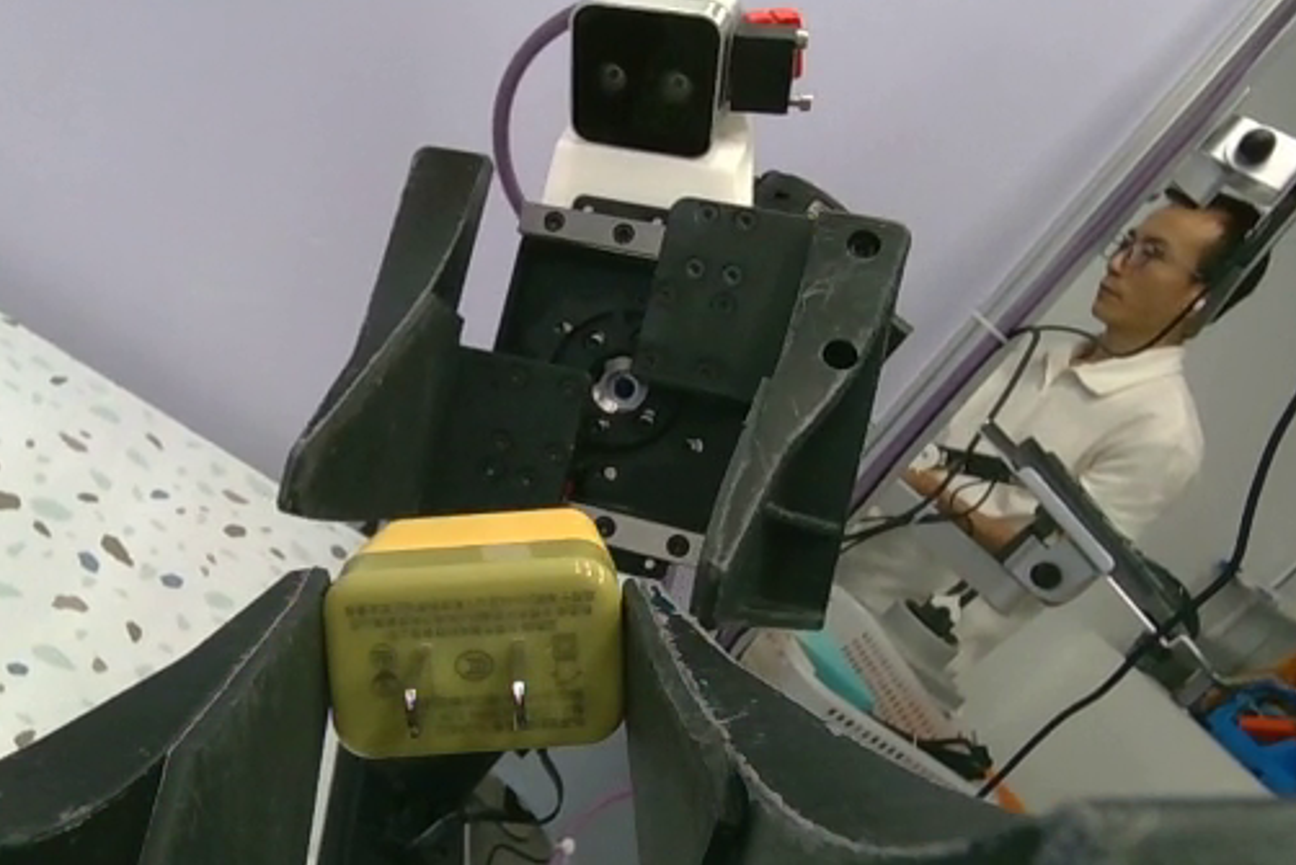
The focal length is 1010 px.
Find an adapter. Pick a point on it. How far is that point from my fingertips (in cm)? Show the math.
Where the fingertips would meet: pixel (474, 595), depth ≈ 14.8 cm
Adapter: pixel (473, 636), depth ≈ 13.6 cm
Ahead = object depth - fingertip depth = 13.6 - 14.8 = -1.2 cm
Right of the fingertips ≈ 0.1 cm
Down from the fingertips ≈ 0.4 cm
Total distance = √(ahead² + right² + down²) = √((-1.2)² + 0.1² + 0.4²) = 1.3 cm
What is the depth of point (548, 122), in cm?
73.3
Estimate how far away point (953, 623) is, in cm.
137.4
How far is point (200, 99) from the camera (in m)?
0.714
